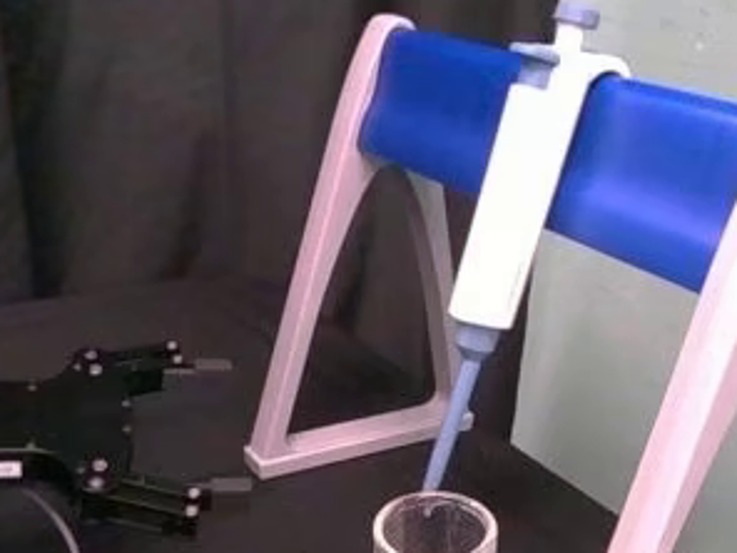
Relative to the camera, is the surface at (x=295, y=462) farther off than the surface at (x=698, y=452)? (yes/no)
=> Yes.
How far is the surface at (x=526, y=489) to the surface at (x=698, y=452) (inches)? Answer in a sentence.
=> The distance of the surface at (x=526, y=489) from the surface at (x=698, y=452) is about 10.7 in.
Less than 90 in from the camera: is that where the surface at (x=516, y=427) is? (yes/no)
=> Yes.
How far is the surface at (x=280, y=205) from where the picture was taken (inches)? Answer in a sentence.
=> The surface at (x=280, y=205) appears at a camera distance of 36.9 in.
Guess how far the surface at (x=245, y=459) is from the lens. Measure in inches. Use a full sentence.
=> The distance from the camera to the surface at (x=245, y=459) comes out to 24.6 in.
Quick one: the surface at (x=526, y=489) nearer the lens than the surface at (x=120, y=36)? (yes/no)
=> Yes.
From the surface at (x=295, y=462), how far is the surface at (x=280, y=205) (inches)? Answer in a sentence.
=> The actual distance between the surface at (x=295, y=462) and the surface at (x=280, y=205) is close to 14.7 in.
